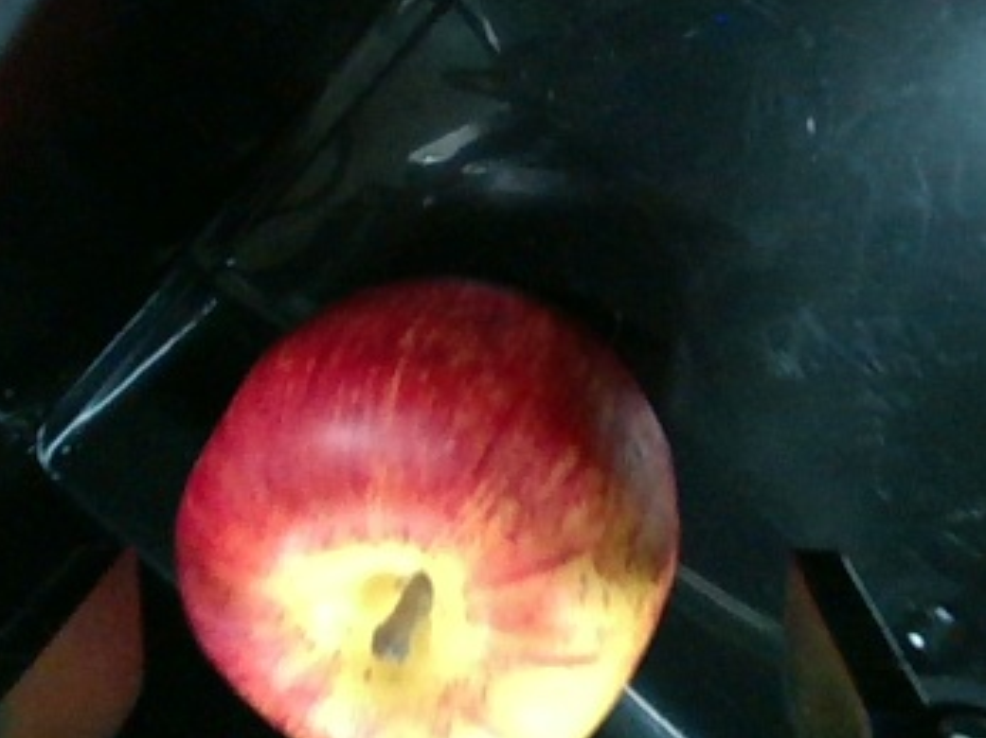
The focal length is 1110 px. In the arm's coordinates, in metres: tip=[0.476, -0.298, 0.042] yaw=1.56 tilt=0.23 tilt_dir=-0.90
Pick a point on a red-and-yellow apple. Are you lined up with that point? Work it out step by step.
Red-and-yellow apple: at (427, 532)
Where the gripper would land: (462, 624)
Gap right in the image ≈ 0.002 m
Gap up in the image ≈ 0.026 m
Image right, in the arm's axes = (cos(yaw), sin(yaw)) = (cos(1.56), sin(1.56)) = (0.011, 1.000)
Image up, in the arm's axes = (-sin(yaw), cos(yaw)) = (-1.000, 0.011)
Move = gap right · image right + gap up · image up = 0.002 · (0.011, 1.000) + 0.026 · (-1.000, 0.011) = (-0.026, 0.002) m
Goal = tip + move = (0.476, -0.298) + (-0.026, 0.002) = (0.450, -0.296) m
Distance to move = √((-0.026)² + 0.002²) = 0.026 m
Lined up (within 0.02 m)? 0.026 ≥ 0.02, so no
